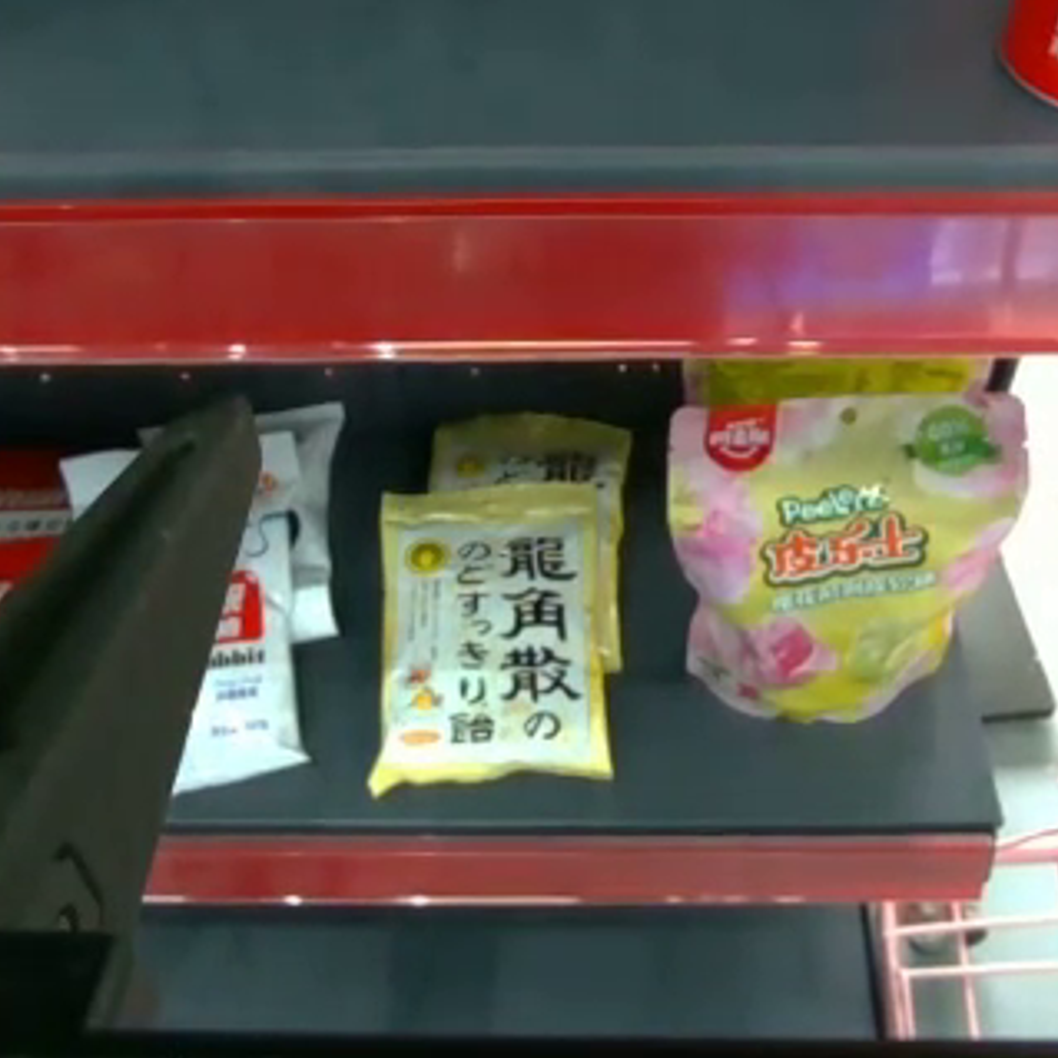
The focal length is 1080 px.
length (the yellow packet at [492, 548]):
18 centimeters
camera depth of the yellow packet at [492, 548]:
67 centimeters
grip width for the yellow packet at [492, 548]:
12 centimeters
